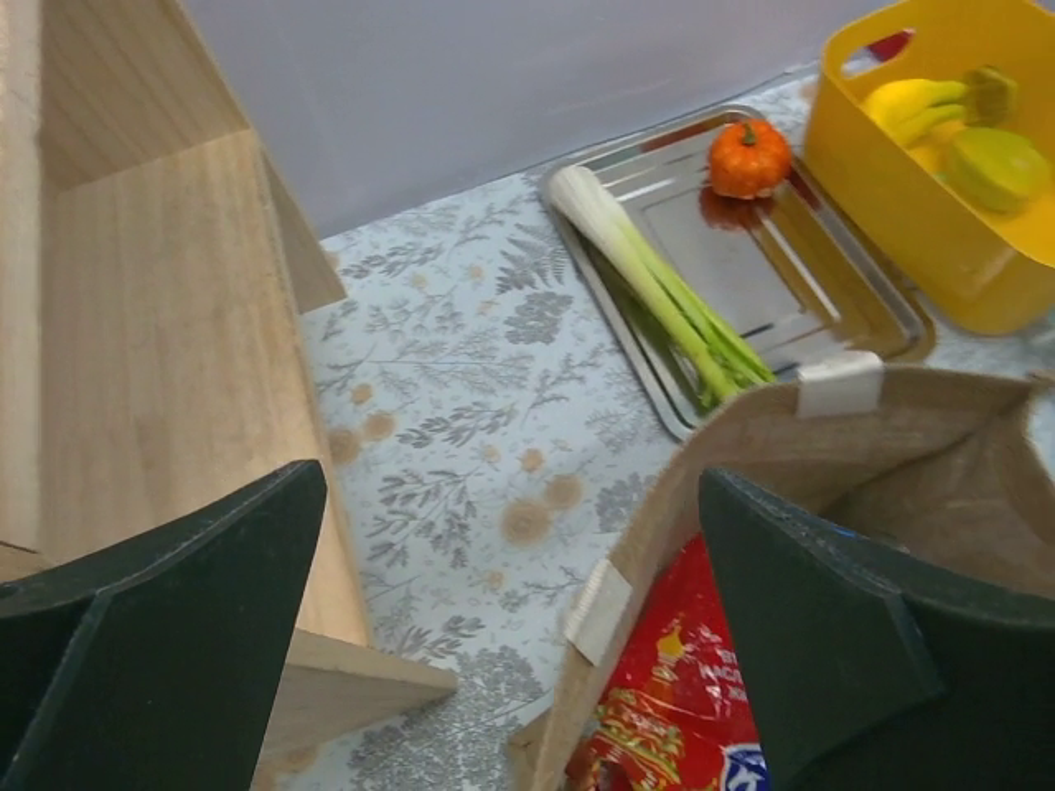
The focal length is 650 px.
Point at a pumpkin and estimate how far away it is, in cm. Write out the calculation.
Position in the image: (749, 149)
Edges: (709, 159), (792, 159)
Size in pixels = 792 - 709 = 83 px
Real size ~ 7.7 cm
Distance from the camera = focal length * real size / size in pixels = 650 * 7.7 / 83 = 60.3 cm
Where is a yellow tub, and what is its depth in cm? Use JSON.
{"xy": [983, 264], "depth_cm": 49.9}
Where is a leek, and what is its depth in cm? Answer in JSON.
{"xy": [727, 363], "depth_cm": 55.6}
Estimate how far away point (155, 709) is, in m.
0.081
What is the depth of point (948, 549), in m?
0.368
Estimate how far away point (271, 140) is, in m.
0.592
